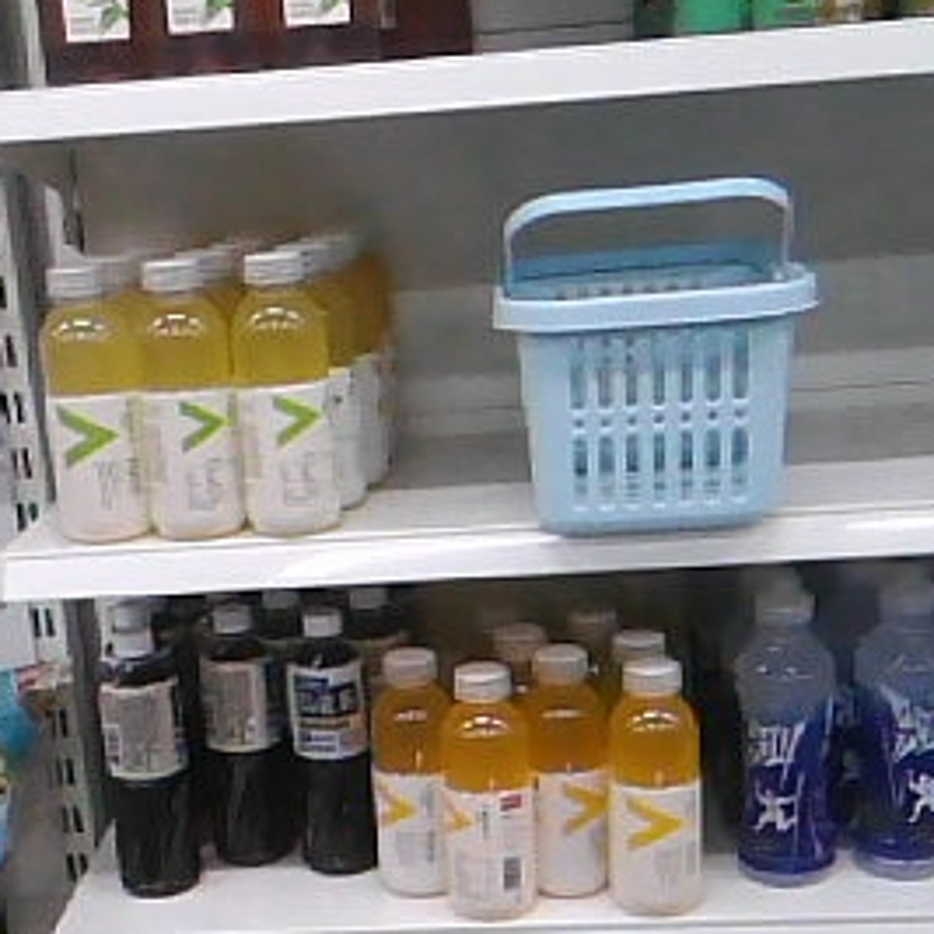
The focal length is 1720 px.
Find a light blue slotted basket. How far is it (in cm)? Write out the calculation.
Pixel: (652, 358)
Endpoints: (519, 370), (791, 347)
Span in the image = sqrt((791 - 519)^2 + (370 - 347)^2) = 273 px
True span: about 16.5 cm
Depth = focal length * true span / span in the image = 1720 * 16.5 / 273 = 104.0 cm
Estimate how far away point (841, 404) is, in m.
1.425
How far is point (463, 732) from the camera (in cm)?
121.3
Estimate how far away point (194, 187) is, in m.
1.427
